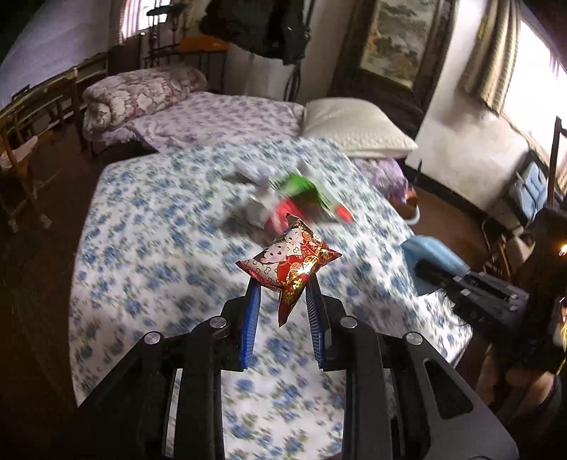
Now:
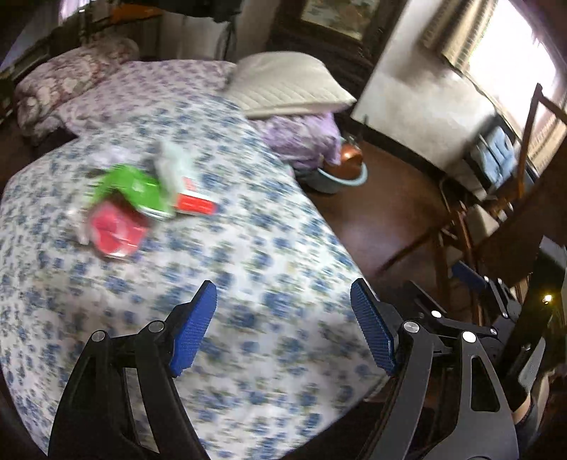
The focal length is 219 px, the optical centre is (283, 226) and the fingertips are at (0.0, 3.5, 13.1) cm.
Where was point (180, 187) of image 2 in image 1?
[337, 199]
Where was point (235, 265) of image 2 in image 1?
[372, 258]
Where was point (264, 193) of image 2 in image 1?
[378, 214]
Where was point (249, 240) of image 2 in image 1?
[377, 243]
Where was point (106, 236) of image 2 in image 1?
[285, 223]
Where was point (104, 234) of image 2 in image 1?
[283, 221]
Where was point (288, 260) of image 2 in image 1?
[402, 258]
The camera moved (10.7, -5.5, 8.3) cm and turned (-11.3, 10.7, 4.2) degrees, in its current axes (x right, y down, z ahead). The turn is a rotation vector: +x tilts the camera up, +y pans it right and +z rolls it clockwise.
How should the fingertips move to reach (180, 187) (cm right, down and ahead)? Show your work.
Same point in image 1: (337, 199)
Lens distortion: too large to triangulate
Depth ≈ 18.3 cm
Right of the camera ≈ -9.5 cm
Down from the camera ≈ -3.6 cm
From the fingertips = (right, down, depth) − fingertips = (-9.5, -3.6, 18.3) − (0.0, 3.5, 13.1) = (-9.5, -7.1, 5.2) cm
Between the fingers? no
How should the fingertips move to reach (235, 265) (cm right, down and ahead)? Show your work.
Same point in image 1: (372, 258)
Lens distortion: too large to triangulate
Depth ≈ 19.7 cm
Right of the camera ≈ -4.5 cm
Down from the camera ≈ 3.6 cm
From the fingertips = (right, down, depth) − fingertips = (-4.5, 3.6, 19.7) − (0.0, 3.5, 13.1) = (-4.5, 0.1, 6.6) cm
Between the fingers? no
